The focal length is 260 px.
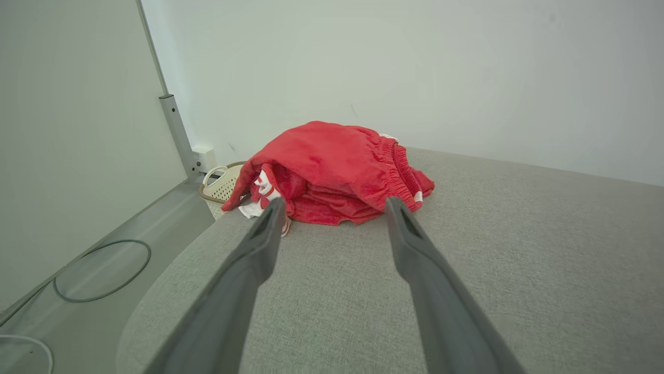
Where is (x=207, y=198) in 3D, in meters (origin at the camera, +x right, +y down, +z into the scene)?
(-0.338, 0.053, 0.695)

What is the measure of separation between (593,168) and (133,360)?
819mm

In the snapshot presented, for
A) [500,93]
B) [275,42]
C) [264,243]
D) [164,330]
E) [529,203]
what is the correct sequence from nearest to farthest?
[264,243] → [164,330] → [529,203] → [500,93] → [275,42]

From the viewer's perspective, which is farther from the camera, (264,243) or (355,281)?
(355,281)

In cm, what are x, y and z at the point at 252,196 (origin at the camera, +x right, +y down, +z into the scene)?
(-10.3, 2.4, 33.7)

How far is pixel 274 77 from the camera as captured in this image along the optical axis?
69.9cm

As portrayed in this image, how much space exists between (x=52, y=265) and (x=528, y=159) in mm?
1139

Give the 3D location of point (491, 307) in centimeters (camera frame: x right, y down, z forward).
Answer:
(13.3, 10.7, 20.5)

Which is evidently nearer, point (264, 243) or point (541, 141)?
point (264, 243)

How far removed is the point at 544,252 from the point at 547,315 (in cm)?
7.1

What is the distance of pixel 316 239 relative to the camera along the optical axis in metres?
0.281

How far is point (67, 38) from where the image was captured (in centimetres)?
52.3

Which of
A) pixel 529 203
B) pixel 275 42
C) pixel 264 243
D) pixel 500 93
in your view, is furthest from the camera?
pixel 275 42

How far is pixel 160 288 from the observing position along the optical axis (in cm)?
25.8

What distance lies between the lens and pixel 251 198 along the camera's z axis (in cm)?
34.3

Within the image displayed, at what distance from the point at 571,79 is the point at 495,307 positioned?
0.523m

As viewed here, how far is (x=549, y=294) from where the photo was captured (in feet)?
0.682

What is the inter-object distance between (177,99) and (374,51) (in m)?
0.659

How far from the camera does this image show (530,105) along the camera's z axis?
1.695 ft

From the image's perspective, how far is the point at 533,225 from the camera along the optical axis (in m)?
0.273

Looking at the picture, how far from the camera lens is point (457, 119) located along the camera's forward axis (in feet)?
1.906

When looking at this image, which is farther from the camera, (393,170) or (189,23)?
(189,23)

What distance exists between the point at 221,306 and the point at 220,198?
861mm
